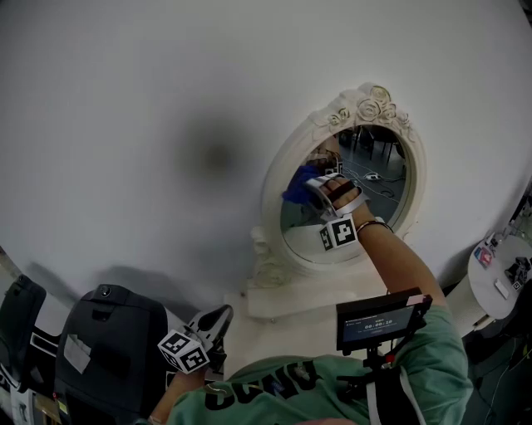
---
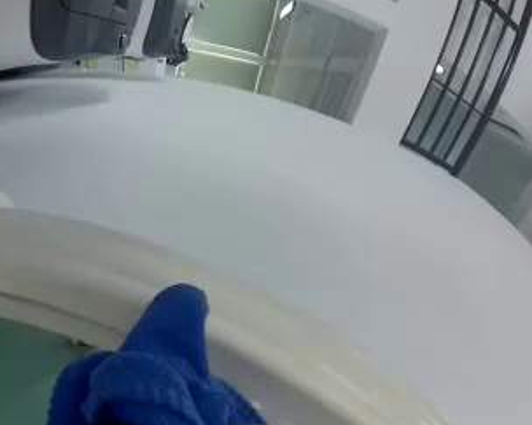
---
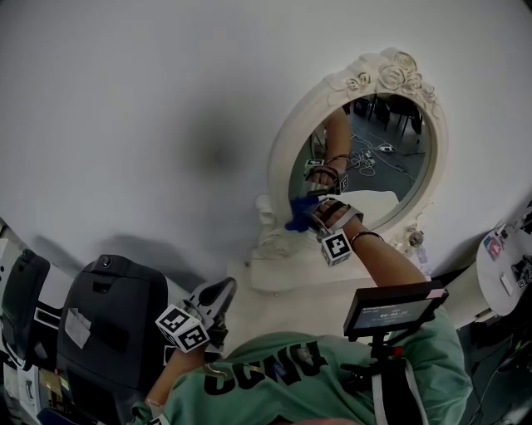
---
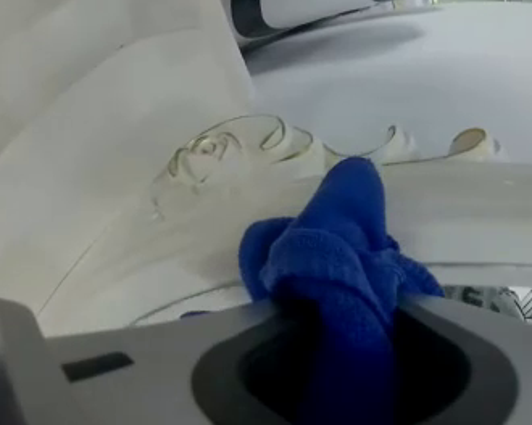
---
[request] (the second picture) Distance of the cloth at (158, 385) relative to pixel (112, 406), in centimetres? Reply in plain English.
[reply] Measured point to point, pixel (112, 406) and the cloth at (158, 385) are 1.7 cm apart.
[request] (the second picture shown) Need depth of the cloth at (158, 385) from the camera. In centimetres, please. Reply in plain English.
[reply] The cloth at (158, 385) sits 6.8 cm from the camera.
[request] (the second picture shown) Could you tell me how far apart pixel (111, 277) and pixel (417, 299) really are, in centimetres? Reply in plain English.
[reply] A straight line from pixel (111, 277) to pixel (417, 299) would be 29.8 cm long.
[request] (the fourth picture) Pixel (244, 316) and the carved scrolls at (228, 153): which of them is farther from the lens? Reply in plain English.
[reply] Ranking pixel (244, 316) and the carved scrolls at (228, 153) by depth, the farther comes out as the carved scrolls at (228, 153).
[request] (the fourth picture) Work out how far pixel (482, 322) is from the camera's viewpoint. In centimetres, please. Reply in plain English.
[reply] From the look of it, pixel (482, 322) is 5.7 cm from the camera.
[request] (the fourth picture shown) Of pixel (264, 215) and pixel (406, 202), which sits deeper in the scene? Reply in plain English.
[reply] Of pixel (264, 215) and pixel (406, 202), the more remote from the camera is pixel (264, 215).
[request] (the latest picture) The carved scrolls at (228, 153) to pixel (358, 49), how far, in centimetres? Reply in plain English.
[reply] The carved scrolls at (228, 153) and pixel (358, 49) sit about 53.6 cm from each other.
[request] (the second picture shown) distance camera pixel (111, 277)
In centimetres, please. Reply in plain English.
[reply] From the lens, pixel (111, 277) is about 11.1 cm away.
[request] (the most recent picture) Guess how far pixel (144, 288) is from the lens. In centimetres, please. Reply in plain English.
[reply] The depth at pixel (144, 288) is 18.0 cm.
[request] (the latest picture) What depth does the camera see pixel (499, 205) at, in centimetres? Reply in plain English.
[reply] Pixel (499, 205) appears at a camera distance of 7.6 cm.
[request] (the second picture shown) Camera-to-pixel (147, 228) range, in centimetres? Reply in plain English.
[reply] Looking through the camera, pixel (147, 228) is about 21.6 cm away.
